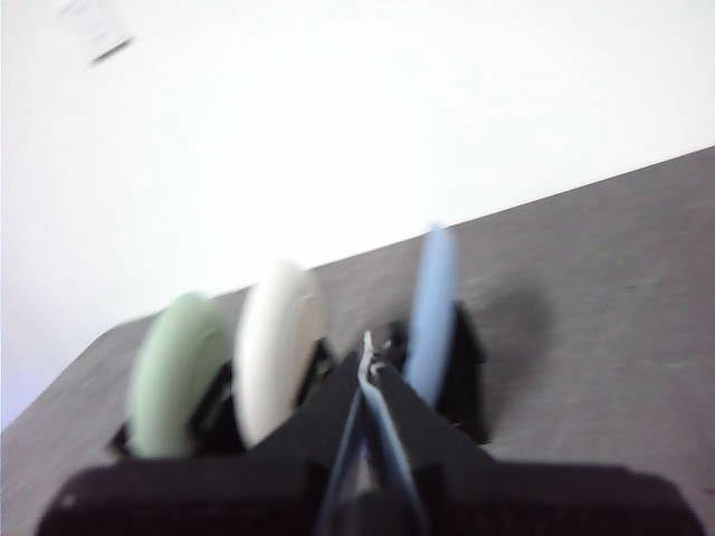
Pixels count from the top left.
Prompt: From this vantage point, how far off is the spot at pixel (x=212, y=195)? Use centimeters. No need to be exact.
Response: 92 cm

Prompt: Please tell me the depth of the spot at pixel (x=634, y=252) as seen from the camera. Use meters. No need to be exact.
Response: 0.58 m

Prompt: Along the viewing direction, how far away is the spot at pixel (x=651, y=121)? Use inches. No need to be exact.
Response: 28 in

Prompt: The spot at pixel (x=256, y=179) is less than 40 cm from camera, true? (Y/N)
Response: N

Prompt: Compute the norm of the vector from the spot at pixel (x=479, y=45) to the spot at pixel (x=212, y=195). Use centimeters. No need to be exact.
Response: 52 cm

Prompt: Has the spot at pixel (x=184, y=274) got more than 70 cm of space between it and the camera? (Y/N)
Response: Y

